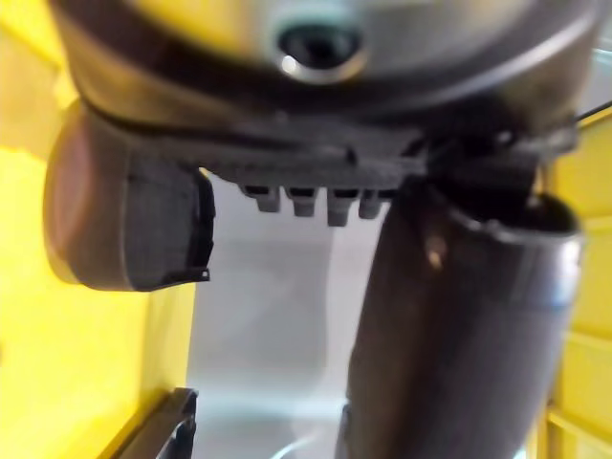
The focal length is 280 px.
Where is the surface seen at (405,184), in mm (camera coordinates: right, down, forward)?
(18, -12, 59)

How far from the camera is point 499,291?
0.145ft

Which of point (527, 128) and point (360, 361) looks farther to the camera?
point (360, 361)

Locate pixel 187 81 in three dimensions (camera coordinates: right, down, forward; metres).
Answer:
(-0.021, -0.026, 0.045)

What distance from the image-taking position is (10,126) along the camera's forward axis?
0.136 m

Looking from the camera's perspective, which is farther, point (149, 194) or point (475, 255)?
point (149, 194)

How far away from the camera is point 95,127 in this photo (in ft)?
0.568

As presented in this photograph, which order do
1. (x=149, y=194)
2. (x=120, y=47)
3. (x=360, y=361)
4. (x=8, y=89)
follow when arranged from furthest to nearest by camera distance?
(x=149, y=194), (x=8, y=89), (x=360, y=361), (x=120, y=47)

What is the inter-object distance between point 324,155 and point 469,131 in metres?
0.026

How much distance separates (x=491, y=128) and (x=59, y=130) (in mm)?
224

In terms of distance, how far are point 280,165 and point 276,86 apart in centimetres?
1.7

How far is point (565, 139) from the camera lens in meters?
0.055

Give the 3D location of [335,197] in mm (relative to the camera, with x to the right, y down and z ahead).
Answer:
(6, -19, 113)

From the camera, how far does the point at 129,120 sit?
52 millimetres

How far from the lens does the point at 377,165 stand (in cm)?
5.8

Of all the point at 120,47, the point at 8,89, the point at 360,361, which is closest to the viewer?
the point at 120,47

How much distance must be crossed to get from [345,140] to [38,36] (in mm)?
202

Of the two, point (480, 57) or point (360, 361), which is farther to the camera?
point (360, 361)

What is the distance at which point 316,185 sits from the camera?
7.6 cm

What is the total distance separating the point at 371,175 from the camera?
64 millimetres

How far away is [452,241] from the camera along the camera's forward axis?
4.7cm

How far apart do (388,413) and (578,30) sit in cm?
7.5

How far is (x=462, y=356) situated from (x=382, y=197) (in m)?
0.065
